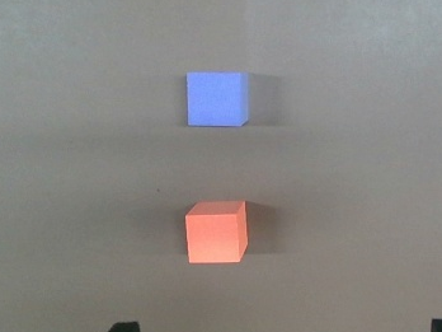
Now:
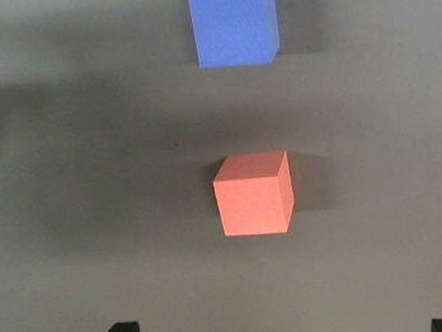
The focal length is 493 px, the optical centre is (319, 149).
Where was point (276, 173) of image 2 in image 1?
[236, 212]
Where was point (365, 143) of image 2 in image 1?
[307, 198]
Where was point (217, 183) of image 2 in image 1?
[189, 217]
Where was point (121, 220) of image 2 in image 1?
[100, 252]
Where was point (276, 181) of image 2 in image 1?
[235, 218]
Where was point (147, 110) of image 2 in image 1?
[140, 159]
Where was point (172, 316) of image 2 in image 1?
out of view
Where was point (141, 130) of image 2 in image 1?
[132, 175]
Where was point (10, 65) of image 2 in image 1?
[38, 116]
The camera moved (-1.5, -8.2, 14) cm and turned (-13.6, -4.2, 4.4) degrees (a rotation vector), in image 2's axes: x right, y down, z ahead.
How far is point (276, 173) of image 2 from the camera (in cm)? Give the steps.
Match in image 1: (236, 212)
Lens distortion: small
With the camera's turn undone = (236, 212) rotated by (13.6, 4.2, -4.4) degrees = (274, 99)
Parallax in y = 99 - 173 = -74 px
Pixels from centre = 99 - 149 = -50 px
Depth = (focal length * move down - pixels from centre * move ahead) / parallax = (493 * (-8.2) - (-50) * 14) / (-74) = (-4042.6 - (-700)) / (-74) = -3342.6 / (-74) = 45.2 cm
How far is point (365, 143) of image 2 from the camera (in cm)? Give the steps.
Match in image 1: (307, 198)
Lens distortion: small
With the camera's turn undone = (307, 198) rotated by (13.6, 4.2, -4.4) degrees = (343, 80)
Parallax in y = 80 - 143 = -63 px
Pixels from centre = 80 - 149 = -69 px
Depth = (focal length * move down - pixels from centre * move ahead) / parallax = (493 * (-8.2) - (-69) * 14) / (-63) = (-4042.6 - (-966)) / (-63) = -3076.6 / (-63) = 48.8 cm
